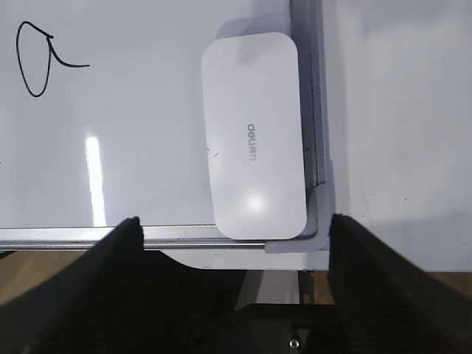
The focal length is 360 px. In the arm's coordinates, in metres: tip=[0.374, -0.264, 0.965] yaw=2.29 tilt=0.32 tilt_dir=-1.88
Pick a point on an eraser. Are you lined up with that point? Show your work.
Eraser: at (254, 133)
Going straight down, the gripper lands at: (259, 178)
Error right in the picture: about -0.004 m
Error up in the picture: about 0.027 m
Picture right, in the arm's axes = (cos(yaw), sin(yaw)) = (cos(2.29), sin(2.29)) = (-0.659, 0.752)
Picture up, in the arm's axes = (-sin(yaw), cos(yaw)) = (-0.752, -0.659)
Move = error right * picture right + error up * picture up = -0.004 * (-0.659, 0.752) + 0.027 * (-0.752, -0.659) = (-0.018, -0.021) m
Target = tip + move = (0.374, -0.264) + (-0.018, -0.021) = (0.356, -0.285) m
Distance to move = sqrt((-0.018)^2 + (-0.021)^2) = 0.028 m
Lined up (within 0.02 m)? 0.028 >= 0.02, so no
